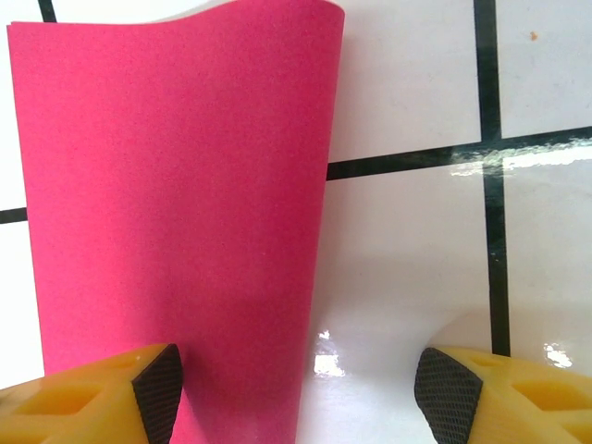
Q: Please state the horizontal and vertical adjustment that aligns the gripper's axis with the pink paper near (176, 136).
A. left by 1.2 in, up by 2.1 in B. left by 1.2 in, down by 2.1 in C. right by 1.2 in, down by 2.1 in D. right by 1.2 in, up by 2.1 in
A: A. left by 1.2 in, up by 2.1 in
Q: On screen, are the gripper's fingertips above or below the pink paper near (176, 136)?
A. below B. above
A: A. below
